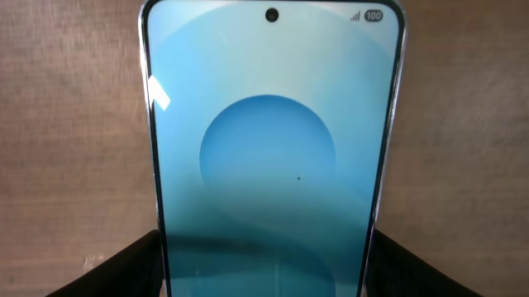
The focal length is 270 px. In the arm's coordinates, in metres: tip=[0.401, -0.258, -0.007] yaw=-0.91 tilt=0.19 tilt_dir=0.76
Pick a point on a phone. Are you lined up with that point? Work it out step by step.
Phone: pixel (273, 73)
Spot straight below the gripper: (262, 243)
Offset right in the picture: about 0.003 m
Offset up in the picture: about 0.058 m
Picture right, in the arm's axes = (cos(yaw), sin(yaw)) = (cos(-0.91), sin(-0.91)) = (0.614, -0.790)
Picture up, in the arm's axes = (-sin(yaw), cos(yaw)) = (0.790, 0.614)
Move = offset right * picture right + offset up * picture up = 0.003 * (0.614, -0.790) + 0.058 * (0.790, 0.614) = (0.048, 0.033) m
New position = tip + move = (0.401, -0.258) + (0.048, 0.033) = (0.449, -0.225) m
Distance to move = sqrt(0.048^2 + 0.033^2) = 0.058 m
Lined up (within 0.02 m)? 0.058 >= 0.02, so no
